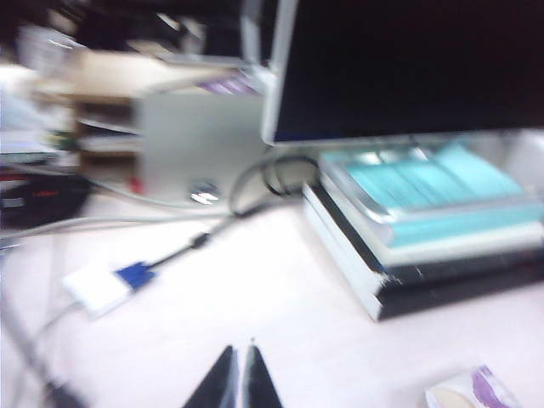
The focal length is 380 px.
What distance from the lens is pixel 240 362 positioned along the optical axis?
370 millimetres

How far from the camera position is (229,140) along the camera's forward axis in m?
0.541

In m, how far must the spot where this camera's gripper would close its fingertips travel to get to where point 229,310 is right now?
0.335

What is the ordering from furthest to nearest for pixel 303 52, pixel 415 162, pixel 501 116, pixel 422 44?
1. pixel 415 162
2. pixel 501 116
3. pixel 422 44
4. pixel 303 52

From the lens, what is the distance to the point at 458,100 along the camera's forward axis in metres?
0.422

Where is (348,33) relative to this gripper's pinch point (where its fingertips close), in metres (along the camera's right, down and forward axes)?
(0.068, -0.184, 0.235)

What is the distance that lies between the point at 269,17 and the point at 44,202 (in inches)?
17.42

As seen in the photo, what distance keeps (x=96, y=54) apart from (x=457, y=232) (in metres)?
0.617

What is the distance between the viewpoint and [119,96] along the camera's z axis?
1.703 ft

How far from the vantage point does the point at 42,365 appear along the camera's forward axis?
340 millimetres

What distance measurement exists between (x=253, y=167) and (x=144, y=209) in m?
0.165

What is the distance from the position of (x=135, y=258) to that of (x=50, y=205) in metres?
0.125

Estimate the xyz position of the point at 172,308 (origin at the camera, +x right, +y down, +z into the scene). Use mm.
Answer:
(-114, 110, 411)

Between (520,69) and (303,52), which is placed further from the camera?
(520,69)

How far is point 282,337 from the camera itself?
1.310 ft

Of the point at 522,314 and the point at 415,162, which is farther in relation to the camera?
the point at 415,162

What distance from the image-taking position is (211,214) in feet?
1.803

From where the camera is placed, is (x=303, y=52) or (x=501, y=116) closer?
(x=303, y=52)

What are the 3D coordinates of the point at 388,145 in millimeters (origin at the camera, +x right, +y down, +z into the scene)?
(167, -91, 592)

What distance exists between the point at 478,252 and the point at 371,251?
14.2cm

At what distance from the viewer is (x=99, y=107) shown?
52.9 centimetres

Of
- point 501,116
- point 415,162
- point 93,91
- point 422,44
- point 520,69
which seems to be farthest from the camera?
point 415,162

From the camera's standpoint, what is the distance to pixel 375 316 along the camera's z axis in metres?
0.430

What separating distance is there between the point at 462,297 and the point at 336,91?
297mm

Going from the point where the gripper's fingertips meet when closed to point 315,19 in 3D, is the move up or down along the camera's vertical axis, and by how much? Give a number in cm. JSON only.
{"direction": "up", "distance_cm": 18.8}

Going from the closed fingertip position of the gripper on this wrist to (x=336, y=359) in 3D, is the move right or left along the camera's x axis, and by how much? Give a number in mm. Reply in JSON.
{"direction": "right", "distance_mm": 66}

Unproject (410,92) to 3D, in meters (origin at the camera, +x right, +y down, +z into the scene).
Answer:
(0.132, -0.113, 0.390)
